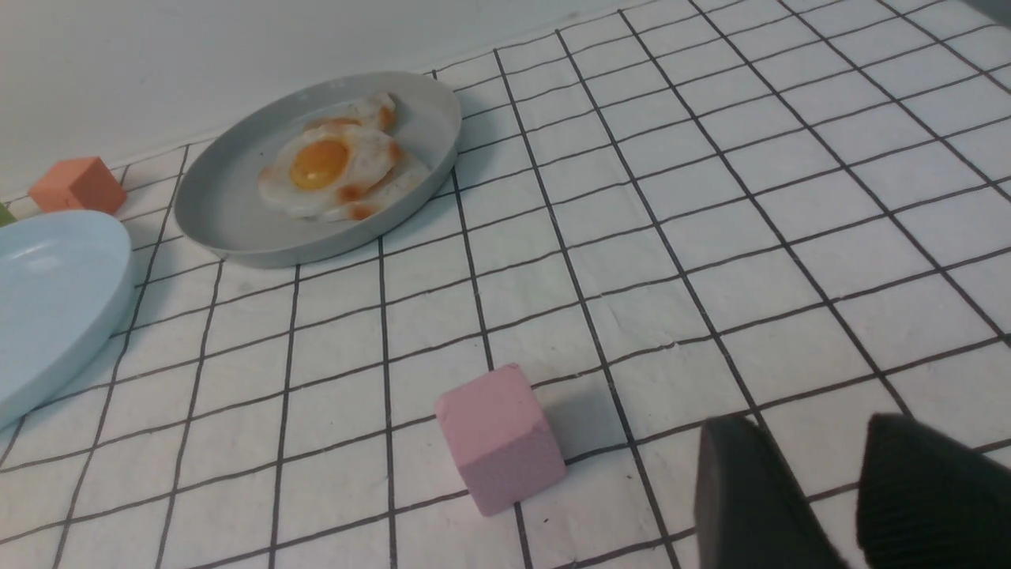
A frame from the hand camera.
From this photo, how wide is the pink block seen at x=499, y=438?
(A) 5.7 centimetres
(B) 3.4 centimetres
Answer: (B)
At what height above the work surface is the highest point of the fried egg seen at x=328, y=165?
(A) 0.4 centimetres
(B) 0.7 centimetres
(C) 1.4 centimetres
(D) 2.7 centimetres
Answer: (D)
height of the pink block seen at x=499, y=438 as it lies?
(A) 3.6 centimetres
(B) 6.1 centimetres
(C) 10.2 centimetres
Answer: (A)
